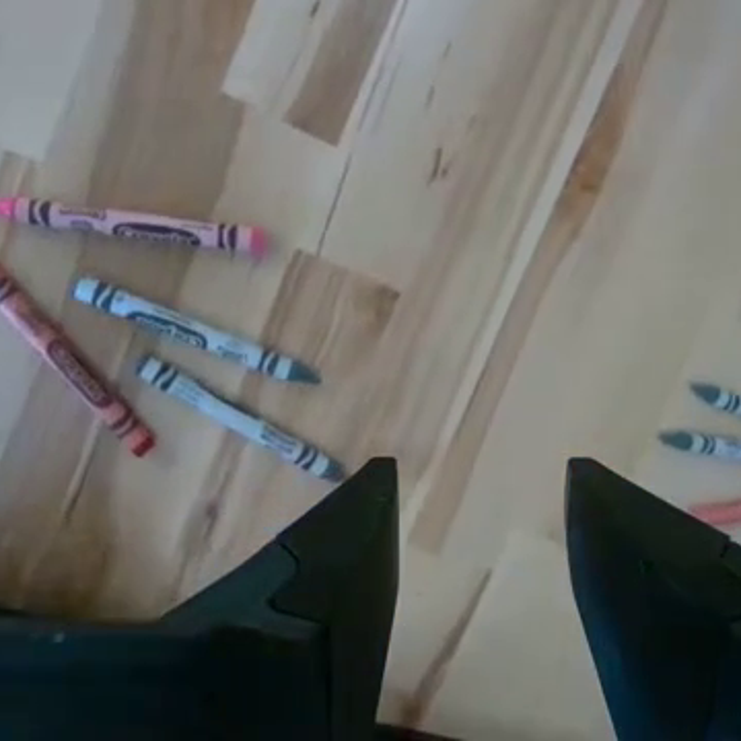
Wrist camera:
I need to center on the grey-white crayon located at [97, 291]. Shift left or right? Left, judging by the image.
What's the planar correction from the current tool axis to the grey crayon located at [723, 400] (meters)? The gripper should go 0.126 meters right and 0.060 meters down.
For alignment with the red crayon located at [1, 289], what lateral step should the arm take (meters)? Should be 0.155 meters left.
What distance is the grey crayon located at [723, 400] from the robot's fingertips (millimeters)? Around 235 millimeters, I'd say.
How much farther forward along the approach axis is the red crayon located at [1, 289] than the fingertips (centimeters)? Estimated 12.3 centimeters.
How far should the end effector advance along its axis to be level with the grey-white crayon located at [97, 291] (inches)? Around 5.1 inches to go.
